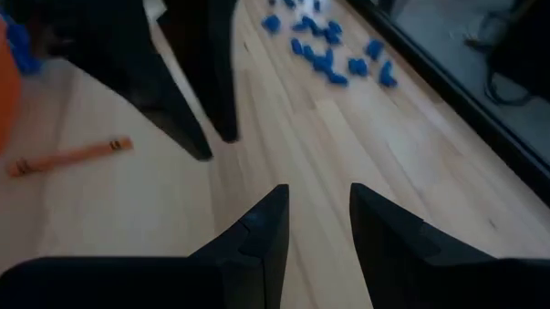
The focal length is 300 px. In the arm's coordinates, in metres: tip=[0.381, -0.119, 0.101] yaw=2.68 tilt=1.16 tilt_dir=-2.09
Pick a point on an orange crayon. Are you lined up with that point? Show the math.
Orange crayon: pixel (23, 167)
Where the gripper would land if it went straight down: (285, 295)
Error right in the image ≈ -0.197 m
Error up in the image ≈ 0.077 m
Image right, in the arm's axes = (cos(yaw), sin(yaw)) = (cos(2.68), sin(2.68)) = (-0.895, 0.445)
Image up, in the arm's axes = (-sin(yaw), cos(yaw)) = (-0.445, -0.895)
Move = error right × image right + error up × image up = -0.197 × (-0.895, 0.445) + 0.077 × (-0.445, -0.895) = (0.142, -0.157) m
New position = tip + move = (0.381, -0.119) + (0.142, -0.157) = (0.523, -0.276) m
Distance to move = √(0.142² + (-0.157)²) = 0.212 m
Lined up (within 0.02 m)? 0.212 ≥ 0.02, so no
